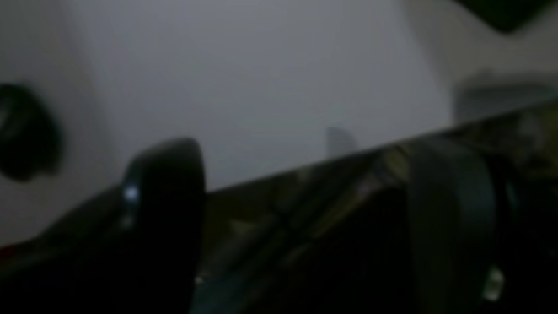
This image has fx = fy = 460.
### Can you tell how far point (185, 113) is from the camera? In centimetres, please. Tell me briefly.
The camera is separated from point (185, 113) by 27.3 centimetres.

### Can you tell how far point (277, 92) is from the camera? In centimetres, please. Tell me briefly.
The camera is separated from point (277, 92) by 22.9 centimetres.

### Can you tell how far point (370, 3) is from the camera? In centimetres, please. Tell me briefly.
The camera is separated from point (370, 3) by 18.5 centimetres.

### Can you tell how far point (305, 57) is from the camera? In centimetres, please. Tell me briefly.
The camera is separated from point (305, 57) by 21.3 centimetres.

